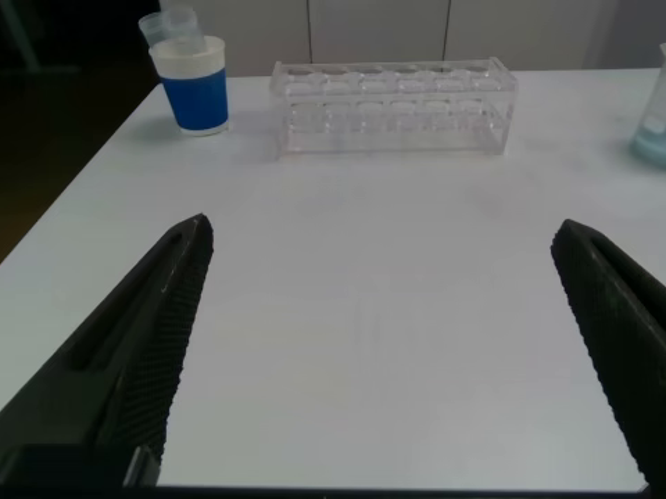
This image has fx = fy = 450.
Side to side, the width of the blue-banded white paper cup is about 0.063 metres.
